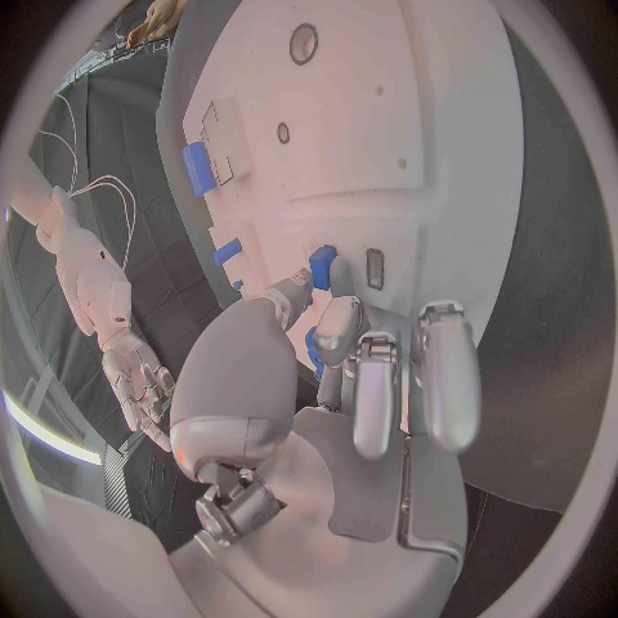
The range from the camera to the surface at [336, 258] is 121 mm.
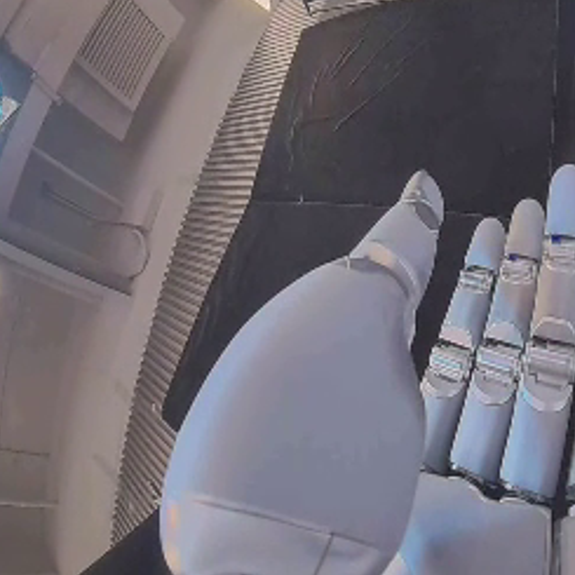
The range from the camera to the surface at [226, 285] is 1137 mm.
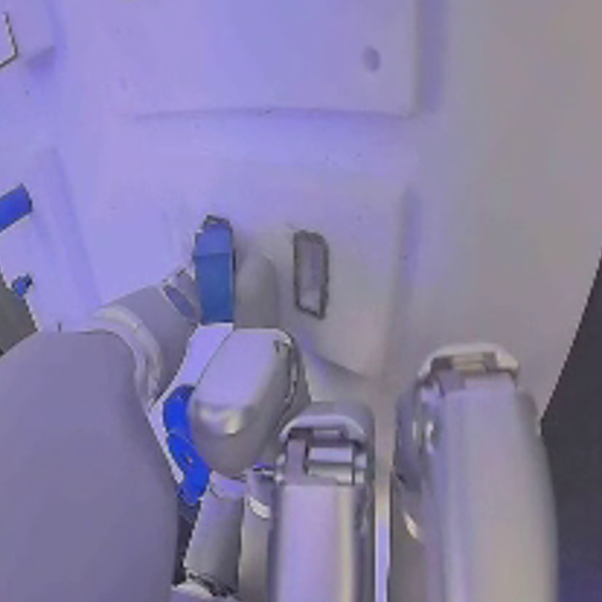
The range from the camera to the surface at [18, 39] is 131 mm.
